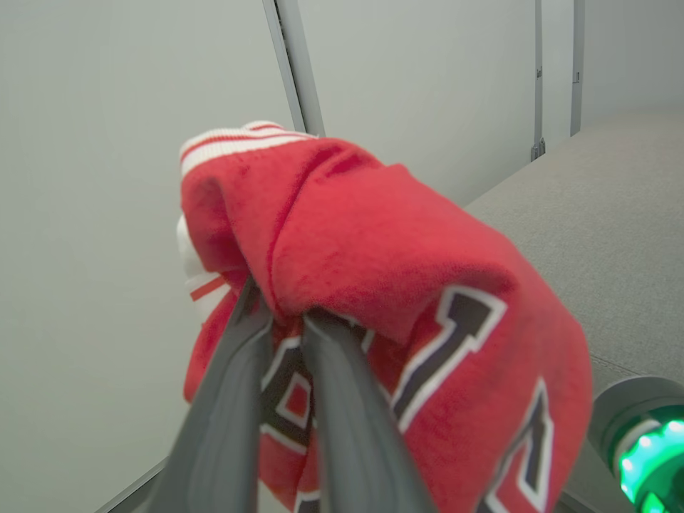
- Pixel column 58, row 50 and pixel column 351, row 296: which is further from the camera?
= pixel column 58, row 50
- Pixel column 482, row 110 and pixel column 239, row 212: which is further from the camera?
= pixel column 482, row 110
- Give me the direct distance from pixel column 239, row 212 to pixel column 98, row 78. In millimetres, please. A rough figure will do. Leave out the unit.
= 559
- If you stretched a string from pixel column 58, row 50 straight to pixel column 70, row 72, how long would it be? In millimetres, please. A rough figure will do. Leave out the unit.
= 31
